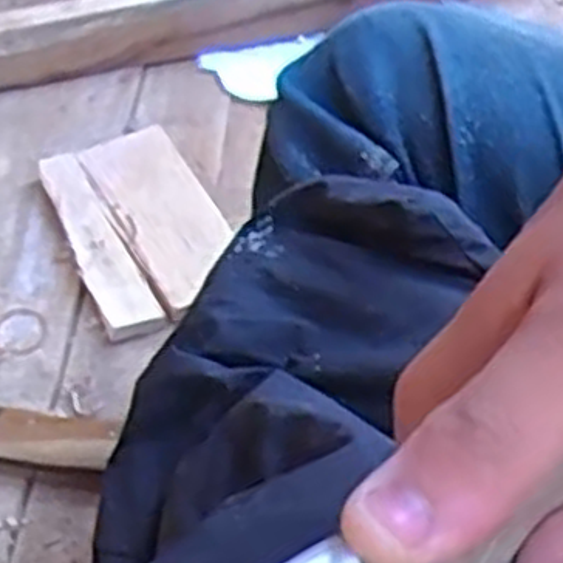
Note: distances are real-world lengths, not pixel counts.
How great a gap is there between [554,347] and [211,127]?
632 mm

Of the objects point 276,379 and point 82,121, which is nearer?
point 276,379

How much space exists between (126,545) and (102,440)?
19.2 cm

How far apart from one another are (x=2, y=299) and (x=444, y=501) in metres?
0.517

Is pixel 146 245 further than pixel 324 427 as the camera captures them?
Yes

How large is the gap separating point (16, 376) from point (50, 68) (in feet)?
1.074

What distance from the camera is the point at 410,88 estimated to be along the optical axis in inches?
16.81

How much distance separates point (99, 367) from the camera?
1.952 feet

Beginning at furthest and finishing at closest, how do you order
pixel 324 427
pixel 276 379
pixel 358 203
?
pixel 358 203 > pixel 276 379 > pixel 324 427

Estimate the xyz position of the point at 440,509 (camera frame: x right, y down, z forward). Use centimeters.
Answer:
(2.4, 3.5, 15.9)

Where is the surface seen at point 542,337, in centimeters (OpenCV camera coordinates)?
(4.2, 0.9, 16.7)

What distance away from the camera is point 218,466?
308 mm

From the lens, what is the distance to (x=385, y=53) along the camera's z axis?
1.448 ft

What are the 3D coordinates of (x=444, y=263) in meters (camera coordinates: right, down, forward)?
(0.056, -0.006, 0.358)

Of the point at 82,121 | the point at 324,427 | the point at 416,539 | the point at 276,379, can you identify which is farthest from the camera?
the point at 82,121

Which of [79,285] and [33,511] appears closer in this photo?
[33,511]

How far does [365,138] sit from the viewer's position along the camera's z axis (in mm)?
411

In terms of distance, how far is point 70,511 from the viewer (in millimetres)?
519

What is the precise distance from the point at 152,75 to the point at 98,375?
31.7 centimetres

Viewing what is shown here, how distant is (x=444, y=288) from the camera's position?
35.1 cm

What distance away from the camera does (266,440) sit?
0.293m

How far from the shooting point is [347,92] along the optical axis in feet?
1.440

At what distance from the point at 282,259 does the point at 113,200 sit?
326mm
